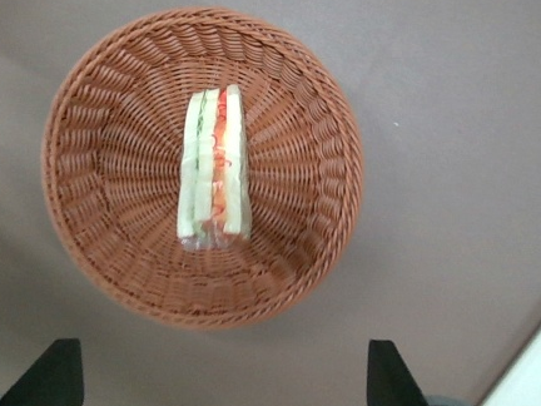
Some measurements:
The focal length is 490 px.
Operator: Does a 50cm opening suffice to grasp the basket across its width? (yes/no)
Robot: Yes
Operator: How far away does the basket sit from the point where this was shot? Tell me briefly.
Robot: Looks like 48.8cm.
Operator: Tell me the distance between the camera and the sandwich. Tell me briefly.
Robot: About 39.1cm.
